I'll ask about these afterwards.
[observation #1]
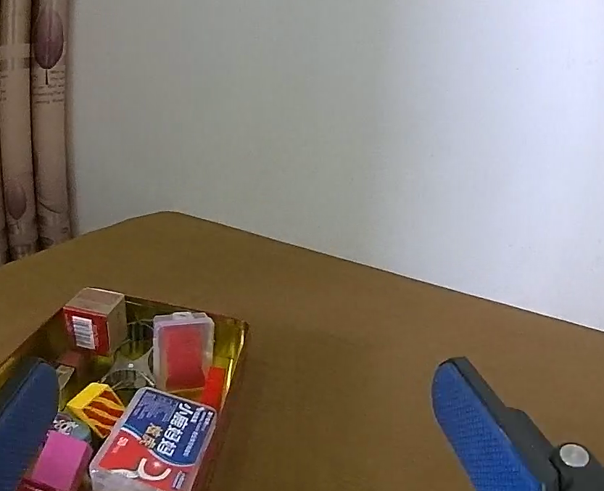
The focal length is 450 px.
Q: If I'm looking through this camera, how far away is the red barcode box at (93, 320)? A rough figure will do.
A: Estimated at 36 centimeters.
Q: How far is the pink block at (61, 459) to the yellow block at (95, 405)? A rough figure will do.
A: The distance is about 6 centimeters.
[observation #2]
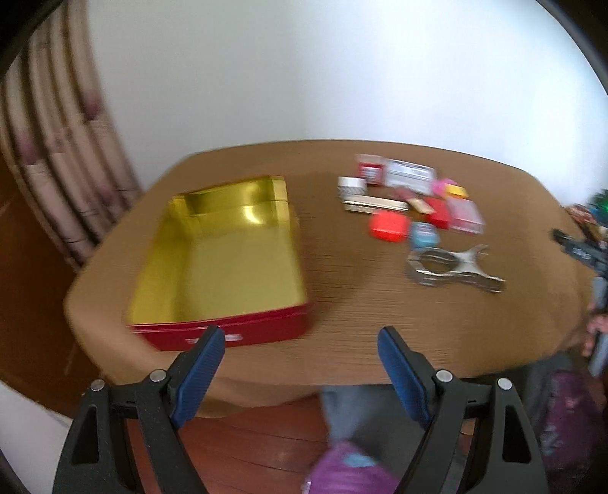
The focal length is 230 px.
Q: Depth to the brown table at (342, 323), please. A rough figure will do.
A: I'd estimate 22 centimeters.
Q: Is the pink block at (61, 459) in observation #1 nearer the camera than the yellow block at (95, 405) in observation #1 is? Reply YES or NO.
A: YES.
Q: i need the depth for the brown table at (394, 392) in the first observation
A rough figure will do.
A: The brown table at (394, 392) in the first observation sits about 43 centimeters away.
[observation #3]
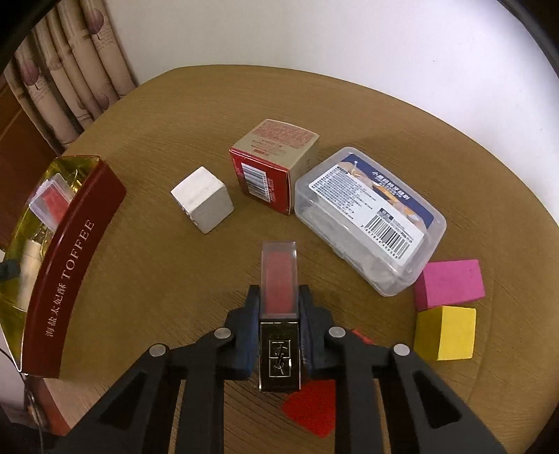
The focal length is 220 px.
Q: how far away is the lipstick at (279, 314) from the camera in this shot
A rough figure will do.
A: Approximately 10 centimeters.
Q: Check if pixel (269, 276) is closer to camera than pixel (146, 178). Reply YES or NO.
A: YES.
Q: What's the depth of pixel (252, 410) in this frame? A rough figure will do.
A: The camera is 10 centimeters from pixel (252, 410).
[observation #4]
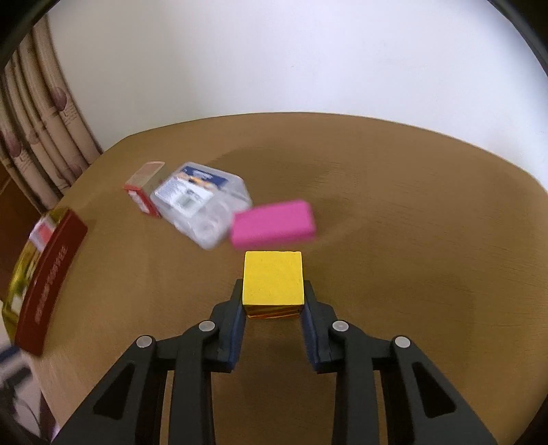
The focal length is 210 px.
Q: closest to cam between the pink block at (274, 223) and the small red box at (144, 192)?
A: The pink block.
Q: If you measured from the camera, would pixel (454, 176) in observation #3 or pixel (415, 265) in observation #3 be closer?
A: Pretty sure it's pixel (415, 265) in observation #3.
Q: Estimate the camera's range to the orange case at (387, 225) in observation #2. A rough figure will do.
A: 29 centimeters from the camera.
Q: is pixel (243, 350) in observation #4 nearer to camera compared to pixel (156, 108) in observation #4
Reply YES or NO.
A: YES.
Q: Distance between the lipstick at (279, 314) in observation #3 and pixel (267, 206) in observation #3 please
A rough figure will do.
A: Just about 9 centimeters.
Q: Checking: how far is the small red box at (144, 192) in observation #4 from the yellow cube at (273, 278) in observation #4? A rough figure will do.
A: It comes to 15 centimeters.
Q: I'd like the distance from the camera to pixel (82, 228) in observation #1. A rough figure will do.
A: Roughly 102 centimeters from the viewpoint.
